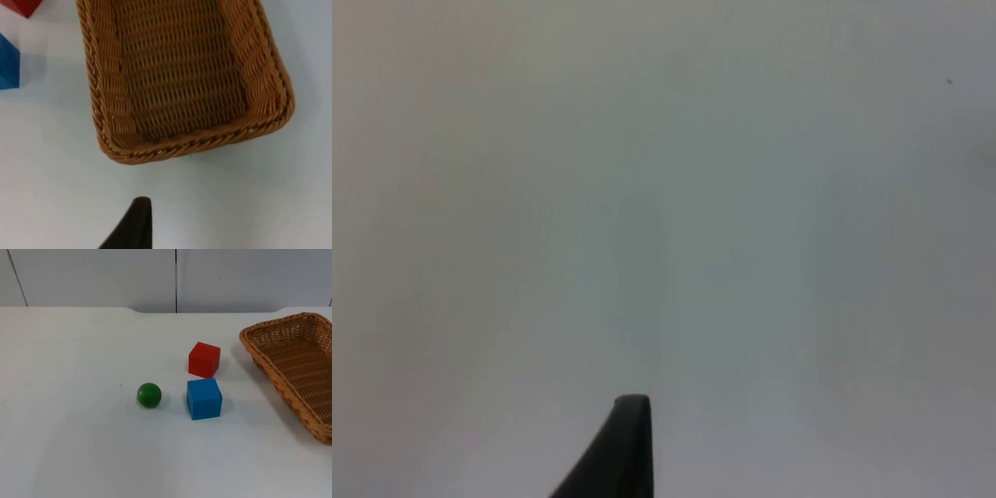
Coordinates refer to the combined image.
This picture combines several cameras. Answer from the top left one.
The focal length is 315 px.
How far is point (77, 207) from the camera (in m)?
0.347
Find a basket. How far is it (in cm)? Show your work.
Pixel: (182, 144)
Edges: (89, 84), (280, 57)
Size in the image = √((280 − 89)² + (84 − 57)²) = 193 px
Physical size ≈ 19.0 cm
Depth = focal length × physical size ÷ size in the image = 315 × 19.0 ÷ 193 = 31.0 cm
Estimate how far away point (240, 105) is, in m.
0.357
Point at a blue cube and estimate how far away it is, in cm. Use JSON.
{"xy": [7, 64], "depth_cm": 36.5}
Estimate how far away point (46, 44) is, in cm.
39.8
